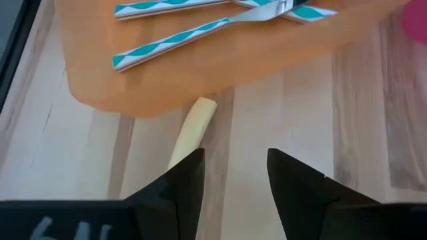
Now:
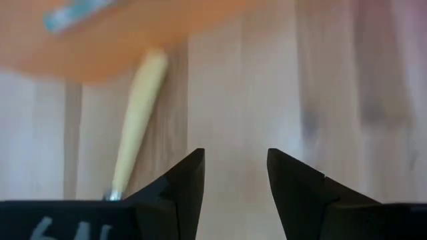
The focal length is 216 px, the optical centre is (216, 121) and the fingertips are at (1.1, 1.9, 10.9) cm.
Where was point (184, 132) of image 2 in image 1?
[224, 171]
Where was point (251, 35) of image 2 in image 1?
[292, 89]
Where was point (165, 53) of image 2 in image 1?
[213, 98]
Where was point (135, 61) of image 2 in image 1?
[186, 102]
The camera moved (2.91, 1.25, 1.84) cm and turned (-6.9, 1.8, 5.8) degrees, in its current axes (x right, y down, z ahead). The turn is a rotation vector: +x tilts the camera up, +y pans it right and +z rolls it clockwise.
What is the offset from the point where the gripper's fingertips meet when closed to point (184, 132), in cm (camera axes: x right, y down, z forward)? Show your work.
Match in image 1: (224, 171)
Lens distortion: small
Without the rotation = (224, 171) rotated by (6.9, -1.8, -5.8) degrees = (221, 144)
Disparity in x = 221 - 184 = 37 px
Pixels from centre = 221 - 216 = 5 px
Depth = (focal length · move right - pixels from centre · move ahead) / disparity = (216 · 2.91 - 5 · 1.84) / 37 = (628.56 - 9.2) / 37 = 619.36 / 37 = 16.7 cm
Right of the camera = (x - centre x) · depth / focal length = (184 - 216) · 16.7 / 216 = -2.5 cm
Down from the camera = (y - centre y) · depth / focal length = (132 - 121) · 16.7 / 216 = 0.9 cm
From the fingertips = (right, down, depth) - fingertips = (-2.5, 0.9, 16.7) - (1.1, 1.9, 10.9) = (-3.6, -1.0, 5.8) cm
Between the fingers? no
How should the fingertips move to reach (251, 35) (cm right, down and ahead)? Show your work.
Match in image 1: (292, 89)
Lens distortion: small
Without the rotation = (292, 89) rotated by (6.9, -1.8, -5.8) degrees = (281, 55)
Disparity in x = 281 - 251 = 30 px
Pixels from centre = 281 - 216 = 65 px
Depth = (focal length · move right - pixels from centre · move ahead) / disparity = (216 · 2.91 - 65 · 1.84) / 30 = (628.56 - 119.6) / 30 = 508.96 / 30 = 17.0 cm
Right of the camera = (x - centre x) · depth / focal length = (251 - 216) · 17.0 / 216 = 2.8 cm
Down from the camera = (y - centre y) · depth / focal length = (35 - 121) · 17.0 / 216 = -6.8 cm
From the fingertips = (right, down, depth) - fingertips = (2.8, -6.8, 17.0) - (1.1, 1.9, 10.9) = (1.7, -8.7, 6.1) cm
Between the fingers? no
